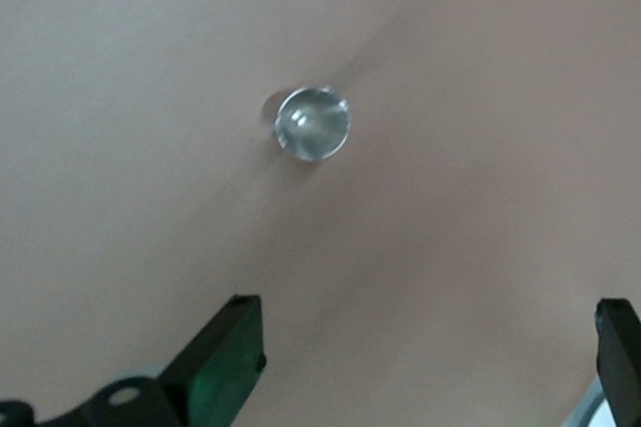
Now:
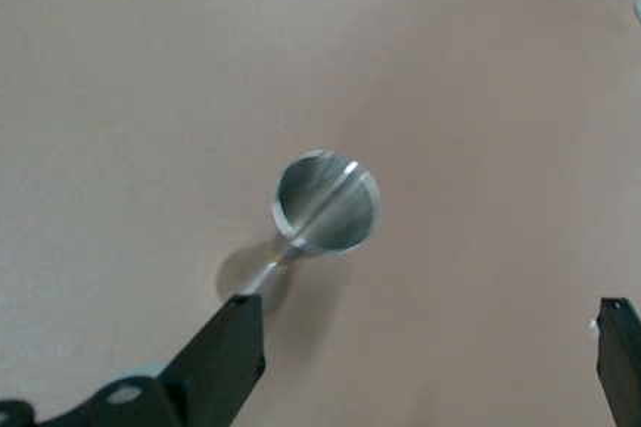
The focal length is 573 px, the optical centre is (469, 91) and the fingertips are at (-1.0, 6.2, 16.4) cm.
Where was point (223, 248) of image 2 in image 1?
[267, 89]
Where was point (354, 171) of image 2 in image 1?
[342, 109]
